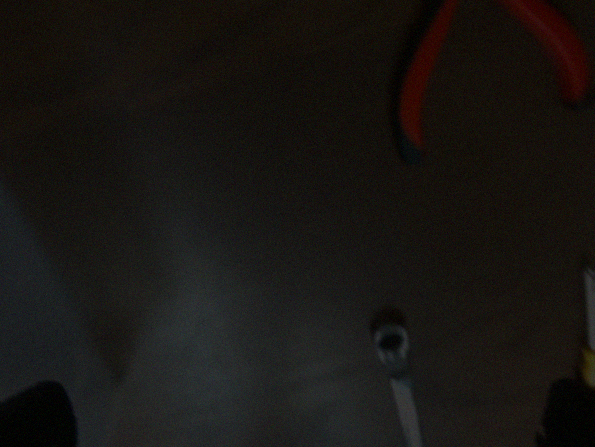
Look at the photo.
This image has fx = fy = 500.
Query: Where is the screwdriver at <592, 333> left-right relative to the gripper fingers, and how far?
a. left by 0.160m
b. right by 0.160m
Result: b.
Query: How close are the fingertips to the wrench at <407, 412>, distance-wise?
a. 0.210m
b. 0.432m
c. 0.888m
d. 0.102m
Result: a.
